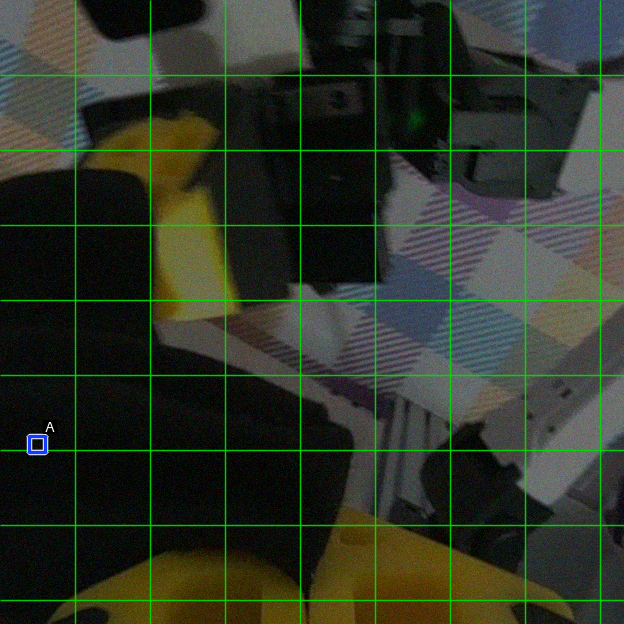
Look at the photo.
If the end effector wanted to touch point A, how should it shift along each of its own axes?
Left by 0.04 m, then up by 0.02 m, then forward by 0.00 m.
